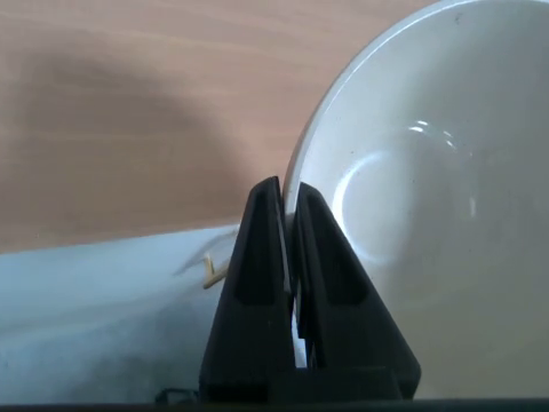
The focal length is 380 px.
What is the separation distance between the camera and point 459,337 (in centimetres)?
15.3

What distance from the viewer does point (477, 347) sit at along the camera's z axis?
0.488 feet

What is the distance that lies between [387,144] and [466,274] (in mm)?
66

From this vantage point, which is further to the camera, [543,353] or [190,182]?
[190,182]

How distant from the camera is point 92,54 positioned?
0.201 meters

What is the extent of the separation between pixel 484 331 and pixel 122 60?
0.226m

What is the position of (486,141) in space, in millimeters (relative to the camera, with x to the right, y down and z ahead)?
(89, -27, 160)

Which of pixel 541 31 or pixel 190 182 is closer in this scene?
pixel 541 31

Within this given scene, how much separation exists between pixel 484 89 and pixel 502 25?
0.089 ft

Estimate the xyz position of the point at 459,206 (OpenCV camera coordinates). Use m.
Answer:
(0.081, 0.000, 0.167)

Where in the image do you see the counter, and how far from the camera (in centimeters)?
(64, 115), 17.7 centimeters

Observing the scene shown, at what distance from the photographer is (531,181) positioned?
15.9cm

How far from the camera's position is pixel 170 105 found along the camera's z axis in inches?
8.45

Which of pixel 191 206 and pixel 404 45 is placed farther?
pixel 191 206

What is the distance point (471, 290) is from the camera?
0.530 feet

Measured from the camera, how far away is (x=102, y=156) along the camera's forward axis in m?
0.179

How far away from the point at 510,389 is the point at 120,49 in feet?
0.812

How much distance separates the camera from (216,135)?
0.223 meters
